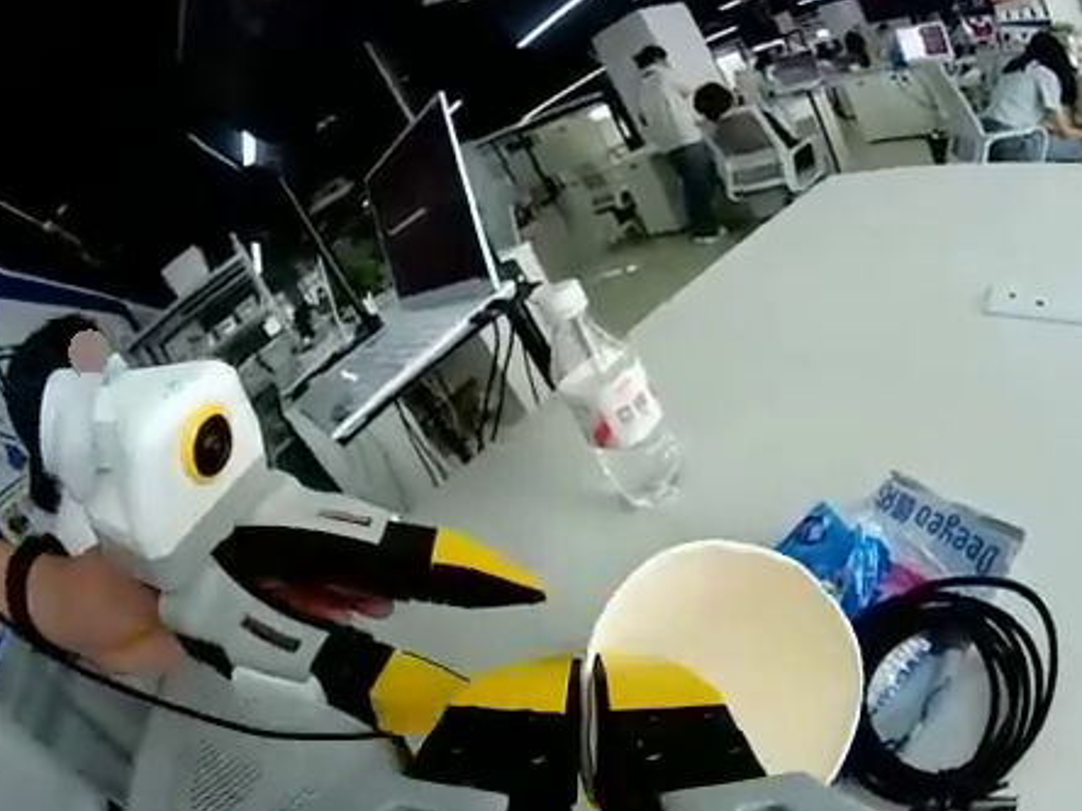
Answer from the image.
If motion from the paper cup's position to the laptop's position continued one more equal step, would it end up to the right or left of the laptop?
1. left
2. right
1
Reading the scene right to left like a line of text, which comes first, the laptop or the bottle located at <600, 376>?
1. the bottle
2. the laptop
1
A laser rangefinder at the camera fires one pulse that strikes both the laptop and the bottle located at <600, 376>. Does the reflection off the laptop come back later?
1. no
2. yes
2
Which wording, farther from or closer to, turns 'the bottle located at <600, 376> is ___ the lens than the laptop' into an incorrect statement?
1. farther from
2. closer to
1
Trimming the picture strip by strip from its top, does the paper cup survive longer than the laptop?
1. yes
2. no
1
